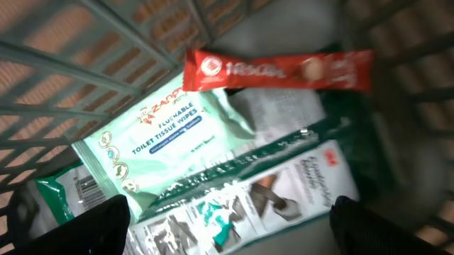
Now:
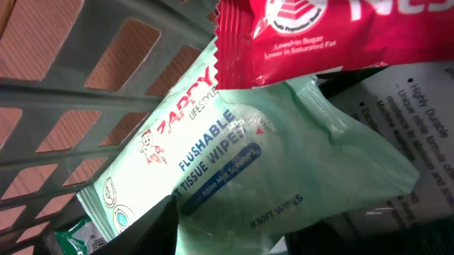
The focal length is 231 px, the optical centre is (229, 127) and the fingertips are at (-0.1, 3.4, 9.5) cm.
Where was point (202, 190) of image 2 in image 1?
[169, 137]
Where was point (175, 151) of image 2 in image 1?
[160, 118]
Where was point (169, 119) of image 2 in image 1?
[160, 103]
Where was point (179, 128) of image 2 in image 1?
[165, 107]
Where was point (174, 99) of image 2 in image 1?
[163, 95]
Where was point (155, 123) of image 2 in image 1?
[150, 104]
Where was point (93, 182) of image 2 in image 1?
[84, 137]
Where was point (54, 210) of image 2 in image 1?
[46, 159]
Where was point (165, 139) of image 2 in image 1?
[155, 112]
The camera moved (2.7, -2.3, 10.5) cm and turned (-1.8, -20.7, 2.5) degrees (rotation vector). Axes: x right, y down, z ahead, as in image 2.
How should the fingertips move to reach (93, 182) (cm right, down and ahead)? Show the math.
Match in image 1: (84, 137)
Lens distortion: small
Corrected for the turn = (84, 137) rotated by (1.8, 20.7, -2.5) degrees = (183, 133)
Shift in x = 183 - 93 = 90 px
Pixels from centre = 183 - 229 = -46 px
Depth = (focal length × move right - pixels from centre × move ahead) / shift = (231 × 2.7 - (-46) × 10.5) / 90 = (623.7 - (-483)) / 90 = 1106.7 / 90 = 12.3 cm
Right of the camera = (x - centre x) × depth / focal length = (93 - 229) × 12.3 / 231 = -7.2 cm
Down from the camera = (y - centre y) × depth / focal length = (182 - 127) × 12.3 / 231 = 2.9 cm
From the fingertips = (right, down, depth) - fingertips = (-7.2, 2.9, 12.3) - (-0.1, 3.4, 9.5) = (-7.1, -0.5, 2.8) cm
Between the fingers? no
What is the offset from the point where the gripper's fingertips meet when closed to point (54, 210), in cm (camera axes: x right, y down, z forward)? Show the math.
Match in image 1: (46, 159)
Lens distortion: small
Corrected for the turn = (46, 159) rotated by (1.8, 20.7, -2.5) degrees = (157, 151)
Shift in x = 157 - 54 = 103 px
Pixels from centre = 157 - 229 = -72 px
Depth = (focal length × move right - pixels from centre × move ahead) / shift = (231 × 2.7 - (-72) × 10.5) / 103 = (623.7 - (-756)) / 103 = 1379.7 / 103 = 13.4 cm
Right of the camera ≈ -10.3 cm
Down from the camera ≈ 4.9 cm
From the fingertips = (right, down, depth) - fingertips = (-10.3, 4.9, 13.4) - (-0.1, 3.4, 9.5) = (-10.2, 1.5, 3.9) cm
Between the fingers? no
